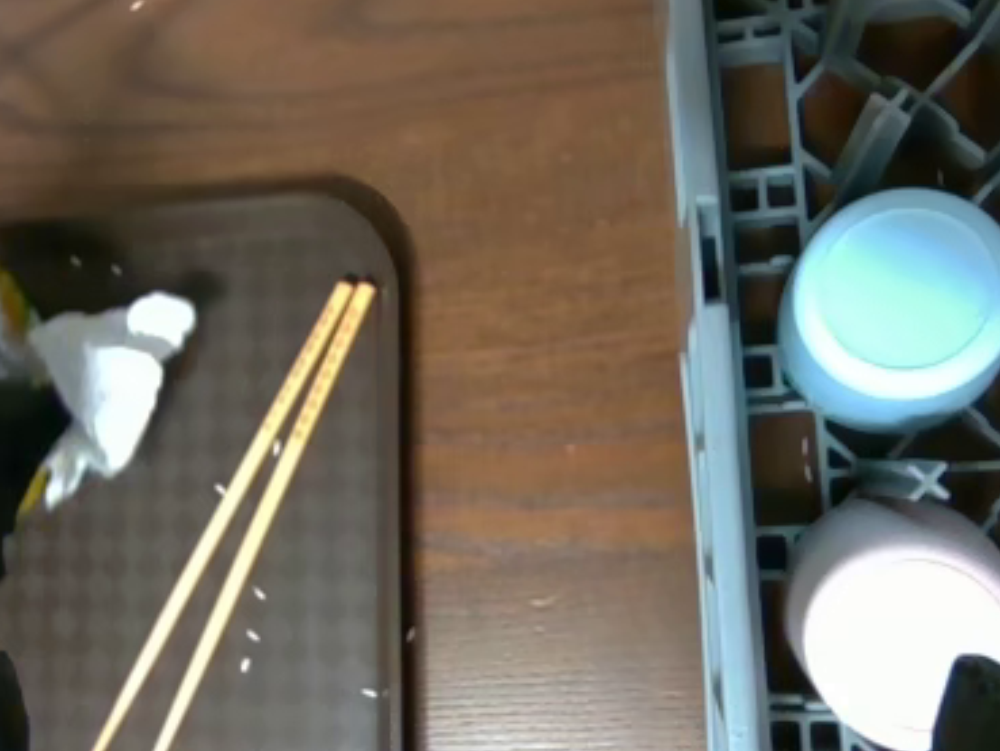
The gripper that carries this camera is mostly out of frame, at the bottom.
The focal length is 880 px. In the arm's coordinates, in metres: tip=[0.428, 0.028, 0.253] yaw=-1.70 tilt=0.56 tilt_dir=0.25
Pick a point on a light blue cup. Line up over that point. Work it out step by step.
Light blue cup: at (901, 305)
Going straight down, the gripper lands at: (647, 556)
Offset right in the image ≈ 0.074 m
Offset up in the image ≈ 0.075 m
Image right, in the arm's axes = (cos(yaw), sin(yaw)) = (cos(-1.70), sin(-1.70)) = (-0.129, -0.992)
Image up, in the arm's axes = (-sin(yaw), cos(yaw)) = (0.992, -0.129)
Move = offset right × image right + offset up × image up = 0.074 × (-0.129, -0.992) + 0.075 × (0.992, -0.129) = (0.065, -0.083) m
New position = tip + move = (0.428, 0.028) + (0.065, -0.083) = (0.493, -0.055) m
Length of the move = √(0.065² + (-0.083)²) = 0.105 m
Already lined up (within 0.02 m)? 0.105 ≥ 0.02, so no
